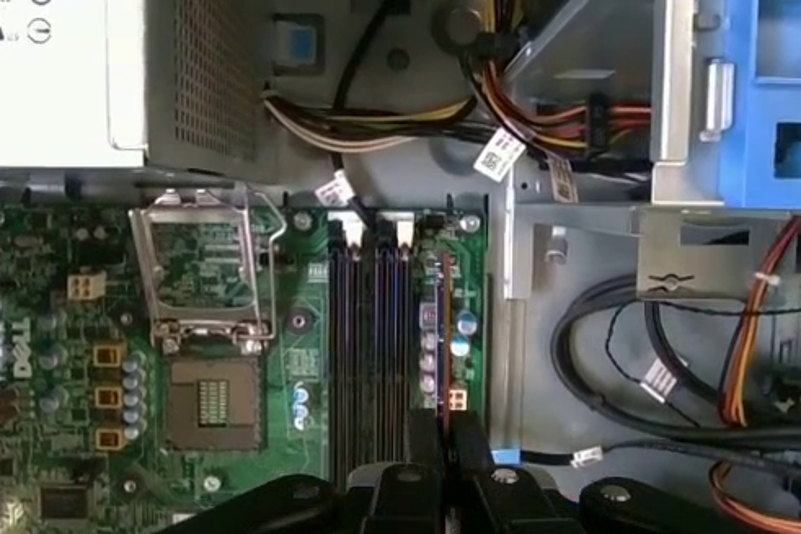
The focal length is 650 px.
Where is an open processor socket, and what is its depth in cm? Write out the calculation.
Pixel: (211, 402)
Edges: (167, 404), (260, 404)
Apparent span = 260 - 167 = 93 px
True span ≈ 4.1 cm
Distance = focal length × true span / apparent span = 650 × 4.1 / 93 = 28.7 cm
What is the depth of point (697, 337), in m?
0.295
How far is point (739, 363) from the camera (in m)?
0.239
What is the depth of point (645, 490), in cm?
11.0
